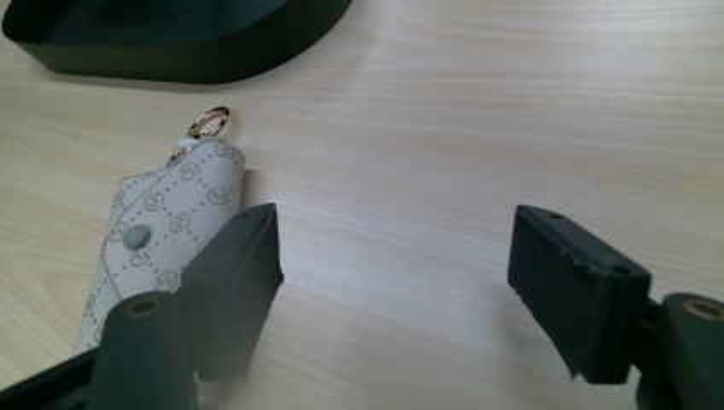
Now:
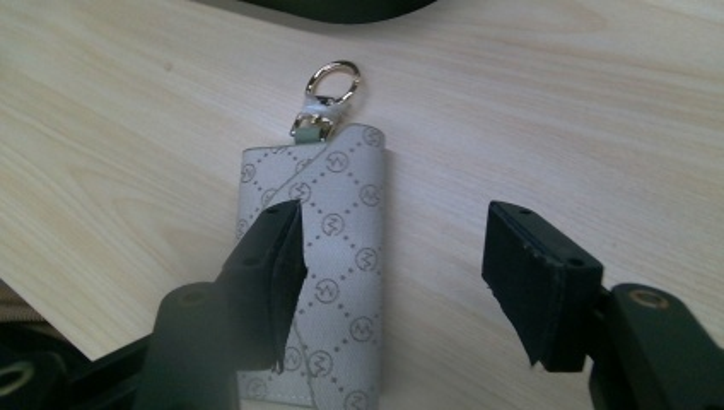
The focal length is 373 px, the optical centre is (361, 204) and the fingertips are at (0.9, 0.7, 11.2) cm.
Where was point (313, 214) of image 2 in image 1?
[164, 217]
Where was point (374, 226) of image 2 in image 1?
[220, 221]
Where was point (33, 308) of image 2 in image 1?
out of view
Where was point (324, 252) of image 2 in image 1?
[169, 248]
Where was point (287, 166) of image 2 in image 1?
[149, 184]
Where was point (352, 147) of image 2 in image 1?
[203, 158]
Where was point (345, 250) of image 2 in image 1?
[189, 243]
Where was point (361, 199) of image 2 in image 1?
[207, 198]
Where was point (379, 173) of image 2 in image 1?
[230, 179]
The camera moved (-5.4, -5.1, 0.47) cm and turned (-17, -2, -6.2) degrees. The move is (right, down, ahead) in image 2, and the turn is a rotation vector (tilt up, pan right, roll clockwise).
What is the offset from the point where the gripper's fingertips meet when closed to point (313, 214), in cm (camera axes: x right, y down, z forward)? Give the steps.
Same point in image 1: (164, 217)
Lens distortion: small
Corrected for the turn = (164, 217) rotated by (17, 2, 6.2) degrees = (178, 83)
Shift in x = 178 - 313 = -135 px
Pixels from centre = 178 - 361 = -183 px
Depth = (focal length · move right - pixels from centre · move ahead) / shift = (373 · (-5.4) - (-183) · 0.47) / (-135) = (-2014.2 - (-86.01)) / (-135) = -1928.19 / (-135) = 14.3 cm
Right of the camera = (x - centre x) · depth / focal length = (313 - 361) · 14.3 / 373 = -1.8 cm
Down from the camera = (y - centre y) · depth / focal length = (214 - 204) · 14.3 / 373 = 0.4 cm
Offset = (right, down, depth) - fingertips = (-1.8, 0.4, 14.3) - (0.9, 0.7, 11.2) = (-2.7, -0.3, 3.1) cm
Would closing now pinch that exact spot? no
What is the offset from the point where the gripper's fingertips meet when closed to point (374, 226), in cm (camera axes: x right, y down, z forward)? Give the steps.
Same point in image 1: (220, 221)
Lens distortion: small
Corrected for the turn = (220, 221) rotated by (17, 2, 6.2) degrees = (235, 94)
Shift in x = 235 - 374 = -139 px
Pixels from centre = 235 - 361 = -126 px
Depth = (focal length · move right - pixels from centre · move ahead) / shift = (373 · (-5.4) - (-126) · 0.47) / (-139) = (-2014.2 - (-59.22)) / (-139) = -1954.98 / (-139) = 14.1 cm
Right of the camera = (x - centre x) · depth / focal length = (374 - 361) · 14.1 / 373 = 0.5 cm
Down from the camera = (y - centre y) · depth / focal length = (226 - 204) · 14.1 / 373 = 0.8 cm
Offset = (right, down, depth) - fingertips = (0.5, 0.8, 14.1) - (0.9, 0.7, 11.2) = (-0.4, 0.1, 2.9) cm
Would closing now pinch that exact spot? no
